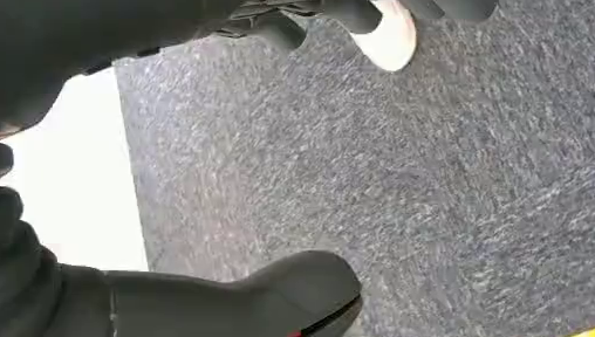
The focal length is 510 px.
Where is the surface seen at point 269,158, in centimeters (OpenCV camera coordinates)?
(-5.6, -2.3, 110.2)

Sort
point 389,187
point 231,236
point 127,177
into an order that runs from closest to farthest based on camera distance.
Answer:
point 389,187, point 231,236, point 127,177

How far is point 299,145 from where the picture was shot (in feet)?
3.356

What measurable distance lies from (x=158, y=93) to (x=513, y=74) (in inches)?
44.33

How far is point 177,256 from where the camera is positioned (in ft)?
4.600

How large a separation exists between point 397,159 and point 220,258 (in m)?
0.584

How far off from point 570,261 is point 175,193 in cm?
106.4

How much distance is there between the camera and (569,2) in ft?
1.960

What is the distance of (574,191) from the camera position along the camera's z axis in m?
0.598

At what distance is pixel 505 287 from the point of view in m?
0.673

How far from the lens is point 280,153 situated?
1.073m

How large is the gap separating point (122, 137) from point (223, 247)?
0.700m

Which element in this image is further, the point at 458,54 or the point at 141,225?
the point at 141,225

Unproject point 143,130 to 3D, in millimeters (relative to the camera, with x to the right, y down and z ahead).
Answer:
(-466, -119, 1607)

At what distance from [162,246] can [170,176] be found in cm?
19.7

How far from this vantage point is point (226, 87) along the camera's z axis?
4.091 feet

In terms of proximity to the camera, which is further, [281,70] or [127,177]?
[127,177]

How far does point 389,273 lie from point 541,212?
284 millimetres

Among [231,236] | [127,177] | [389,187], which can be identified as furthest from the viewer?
[127,177]

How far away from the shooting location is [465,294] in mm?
721

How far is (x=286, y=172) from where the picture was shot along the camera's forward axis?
1053 mm

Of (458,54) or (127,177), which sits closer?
(458,54)

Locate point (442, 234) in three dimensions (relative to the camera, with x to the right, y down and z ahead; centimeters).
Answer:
(21.8, 9.9, 75.5)
